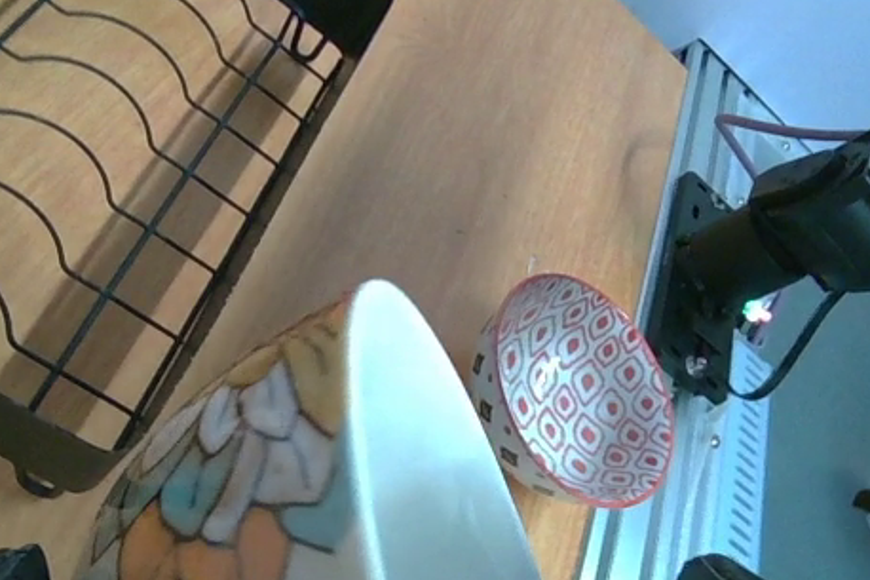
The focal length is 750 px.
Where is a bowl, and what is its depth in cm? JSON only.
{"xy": [568, 388], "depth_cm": 40.5}
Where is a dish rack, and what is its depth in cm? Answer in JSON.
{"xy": [31, 147], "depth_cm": 30.8}
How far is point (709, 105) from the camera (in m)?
0.678
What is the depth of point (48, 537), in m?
0.259
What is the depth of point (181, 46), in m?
0.369
